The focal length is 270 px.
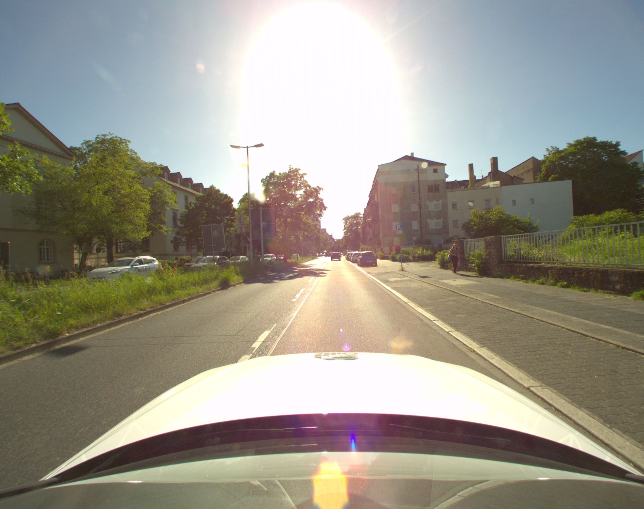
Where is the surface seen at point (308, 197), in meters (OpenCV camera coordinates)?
(-1.57, -6.76, 32.26)

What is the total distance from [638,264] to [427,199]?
5026 centimetres

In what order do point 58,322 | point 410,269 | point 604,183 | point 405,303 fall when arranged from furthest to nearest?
point 604,183
point 410,269
point 405,303
point 58,322

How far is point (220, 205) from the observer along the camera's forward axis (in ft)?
132

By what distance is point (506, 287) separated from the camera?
8.69m

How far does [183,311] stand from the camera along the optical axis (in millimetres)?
7559

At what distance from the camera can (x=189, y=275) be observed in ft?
35.2

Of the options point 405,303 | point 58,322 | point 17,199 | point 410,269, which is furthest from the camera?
point 17,199

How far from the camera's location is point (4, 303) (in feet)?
18.2

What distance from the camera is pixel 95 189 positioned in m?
26.7

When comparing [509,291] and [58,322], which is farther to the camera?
[509,291]

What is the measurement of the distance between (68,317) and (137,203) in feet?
87.6

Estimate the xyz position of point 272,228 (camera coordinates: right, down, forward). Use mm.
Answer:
(-4429, -2356, 24741)

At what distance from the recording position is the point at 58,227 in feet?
74.9

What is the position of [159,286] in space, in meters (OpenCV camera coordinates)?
(-5.09, 1.00, 8.64)

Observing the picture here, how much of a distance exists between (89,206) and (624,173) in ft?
252

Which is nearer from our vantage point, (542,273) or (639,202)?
(542,273)

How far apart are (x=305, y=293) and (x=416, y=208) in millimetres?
48903

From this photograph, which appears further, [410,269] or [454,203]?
[454,203]

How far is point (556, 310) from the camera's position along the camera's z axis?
561cm

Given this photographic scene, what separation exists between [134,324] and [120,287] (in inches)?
106

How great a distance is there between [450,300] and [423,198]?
5033 cm

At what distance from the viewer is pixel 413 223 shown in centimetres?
5360
